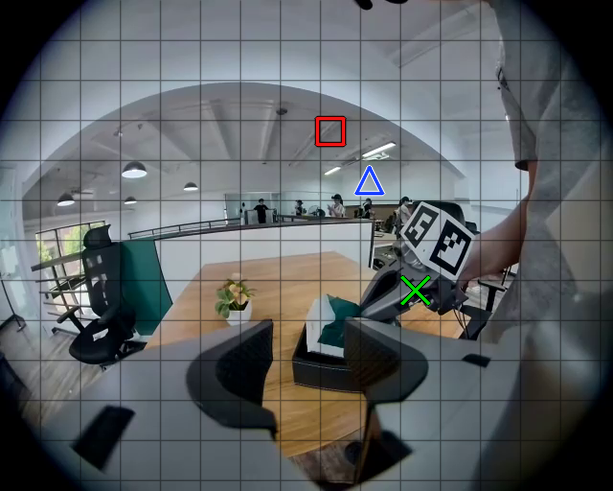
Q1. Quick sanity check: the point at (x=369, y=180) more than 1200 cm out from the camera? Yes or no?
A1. No

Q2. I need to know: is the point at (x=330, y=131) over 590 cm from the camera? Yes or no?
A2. No

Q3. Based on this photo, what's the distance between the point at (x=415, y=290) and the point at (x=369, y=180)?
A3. About 590 cm

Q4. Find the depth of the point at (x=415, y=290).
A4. About 15 cm

